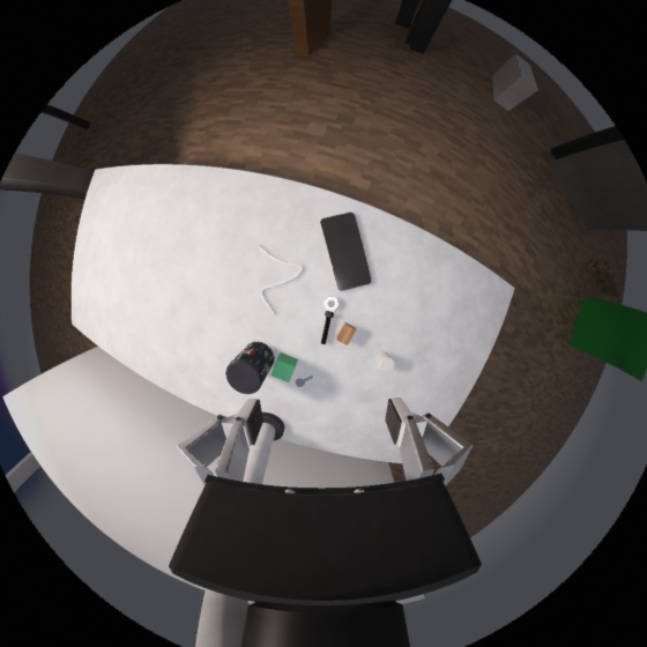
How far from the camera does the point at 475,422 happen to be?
52.11 inches

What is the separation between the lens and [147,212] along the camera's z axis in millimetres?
393

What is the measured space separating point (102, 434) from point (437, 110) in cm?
227.4

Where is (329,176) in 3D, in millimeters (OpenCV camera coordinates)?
(33, -759, 955)

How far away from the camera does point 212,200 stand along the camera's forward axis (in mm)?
395

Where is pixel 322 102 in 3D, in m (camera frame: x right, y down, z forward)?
(-0.003, -1.304, 0.822)

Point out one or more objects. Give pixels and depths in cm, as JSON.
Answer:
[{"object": "can", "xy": [250, 367], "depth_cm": 36.8}, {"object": "phone", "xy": [346, 251], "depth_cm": 41.7}, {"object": "key", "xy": [302, 381], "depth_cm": 49.0}, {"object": "bolt", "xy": [326, 327], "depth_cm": 44.9}, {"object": "block", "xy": [346, 334], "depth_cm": 43.8}, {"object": "nut", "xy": [331, 307], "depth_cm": 43.9}]

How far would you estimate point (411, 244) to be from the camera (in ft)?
1.37

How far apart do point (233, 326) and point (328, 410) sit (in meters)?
0.30

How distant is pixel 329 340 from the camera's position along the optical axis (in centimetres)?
47.0

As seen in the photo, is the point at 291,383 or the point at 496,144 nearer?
the point at 291,383

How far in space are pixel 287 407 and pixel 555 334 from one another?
2216mm

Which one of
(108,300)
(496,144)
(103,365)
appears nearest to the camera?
(108,300)

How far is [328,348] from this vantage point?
474 millimetres

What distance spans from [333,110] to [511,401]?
2.47 metres

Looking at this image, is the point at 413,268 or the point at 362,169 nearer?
the point at 413,268

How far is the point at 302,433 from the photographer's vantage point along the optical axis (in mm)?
534

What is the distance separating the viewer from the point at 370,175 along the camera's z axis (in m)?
0.95
